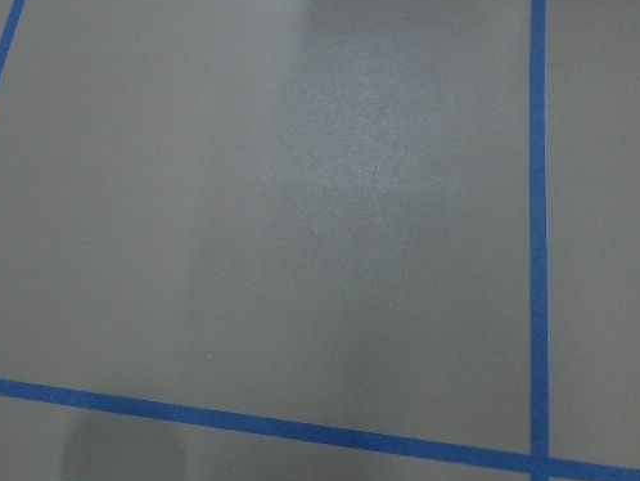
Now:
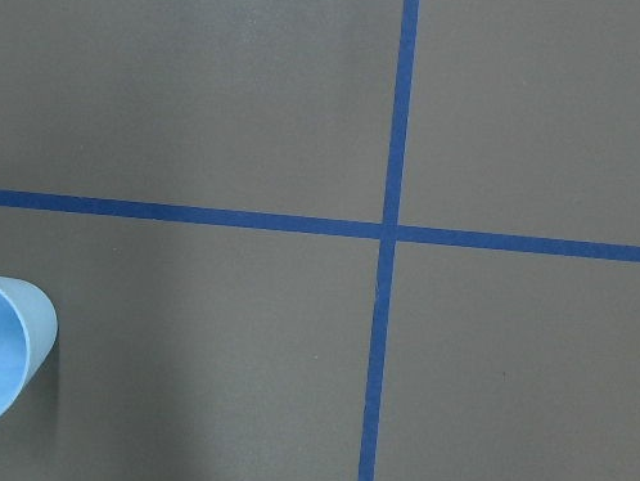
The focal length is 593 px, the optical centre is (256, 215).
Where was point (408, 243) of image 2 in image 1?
[563, 480]
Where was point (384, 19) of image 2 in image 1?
[512, 236]
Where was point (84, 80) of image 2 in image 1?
[215, 291]
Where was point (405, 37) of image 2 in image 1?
[536, 253]
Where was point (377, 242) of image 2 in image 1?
[526, 477]
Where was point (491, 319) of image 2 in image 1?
out of view
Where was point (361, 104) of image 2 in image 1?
[495, 320]
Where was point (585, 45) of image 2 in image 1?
out of view
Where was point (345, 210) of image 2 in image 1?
[486, 436]
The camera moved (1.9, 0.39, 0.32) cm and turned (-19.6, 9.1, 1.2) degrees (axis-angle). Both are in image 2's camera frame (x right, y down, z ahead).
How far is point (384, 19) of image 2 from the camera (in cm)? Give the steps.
Same point in image 1: (512, 236)
Lens distortion: small
Without the rotation = (512, 236) rotated by (19.6, -9.1, -1.2) degrees = (413, 27)
Parallax in x = 413 − 384 = 29 px
Pixels from centre = 413 − 256 = 157 px
Depth = (focal length × move right − pixels from centre × move ahead) ÷ parallax = (593 × 1.9 − 157 × 0.32) ÷ 29 = (1126.7 − 50.24) ÷ 29 = 1076.46 ÷ 29 = 37.1 cm
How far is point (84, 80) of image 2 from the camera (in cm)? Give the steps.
Same point in image 1: (215, 291)
Lens distortion: small
Without the rotation = (215, 291) rotated by (19.6, -9.1, -1.2) degrees = (116, 87)
Parallax in x = 116 − 84 = 32 px
Pixels from centre = 116 − 256 = -140 px
Depth = (focal length × move right − pixels from centre × move ahead) ÷ parallax = (593 × 1.9 − (-140) × 0.32) ÷ 32 = (1126.7 − (-44.8)) ÷ 32 = 1171.5 ÷ 32 = 36.6 cm
